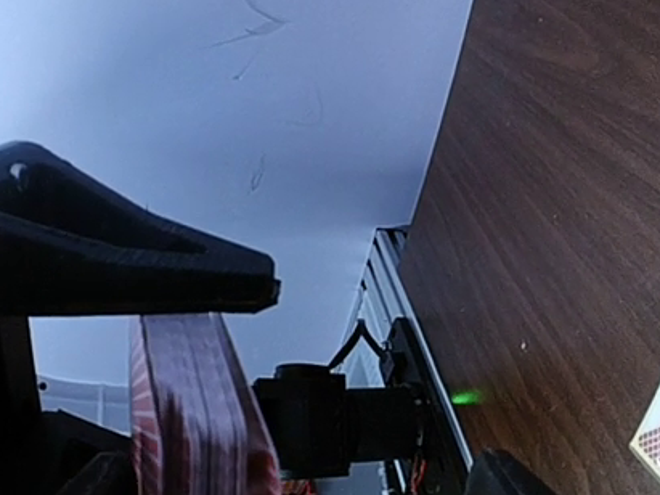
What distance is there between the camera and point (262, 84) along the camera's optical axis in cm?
47.1

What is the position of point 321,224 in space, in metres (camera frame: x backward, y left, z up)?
(-0.579, 0.009, 0.025)

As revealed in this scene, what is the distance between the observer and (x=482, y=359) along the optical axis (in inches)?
14.52

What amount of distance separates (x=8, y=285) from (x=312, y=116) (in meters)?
0.436

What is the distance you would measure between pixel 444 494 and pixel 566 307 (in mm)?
187

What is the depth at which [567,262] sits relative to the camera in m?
0.285

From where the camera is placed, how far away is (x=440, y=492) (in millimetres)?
387

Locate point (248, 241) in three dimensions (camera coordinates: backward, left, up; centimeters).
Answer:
(-57.8, 8.7, 0.6)

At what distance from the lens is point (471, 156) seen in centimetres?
39.7

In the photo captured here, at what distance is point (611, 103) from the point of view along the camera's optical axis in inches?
9.74

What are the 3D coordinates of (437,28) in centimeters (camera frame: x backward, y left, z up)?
(-45.5, -9.9, 19.4)

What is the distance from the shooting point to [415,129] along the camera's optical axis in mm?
523

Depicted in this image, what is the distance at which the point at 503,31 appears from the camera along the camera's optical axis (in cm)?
34.7

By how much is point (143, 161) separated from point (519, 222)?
348mm

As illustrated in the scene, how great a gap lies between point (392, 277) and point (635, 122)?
336mm

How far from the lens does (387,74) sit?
0.482 metres

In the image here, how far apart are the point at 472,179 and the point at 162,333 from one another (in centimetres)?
33.5

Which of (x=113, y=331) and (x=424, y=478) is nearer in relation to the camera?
(x=424, y=478)

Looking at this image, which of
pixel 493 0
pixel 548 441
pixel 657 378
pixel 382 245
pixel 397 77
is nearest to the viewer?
pixel 657 378

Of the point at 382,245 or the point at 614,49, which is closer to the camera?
the point at 614,49

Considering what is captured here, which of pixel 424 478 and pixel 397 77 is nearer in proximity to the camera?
pixel 424 478

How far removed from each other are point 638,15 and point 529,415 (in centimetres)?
23.1

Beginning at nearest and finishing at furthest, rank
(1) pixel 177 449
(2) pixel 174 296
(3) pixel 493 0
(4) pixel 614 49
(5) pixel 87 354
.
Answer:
(1) pixel 177 449 → (2) pixel 174 296 → (4) pixel 614 49 → (3) pixel 493 0 → (5) pixel 87 354
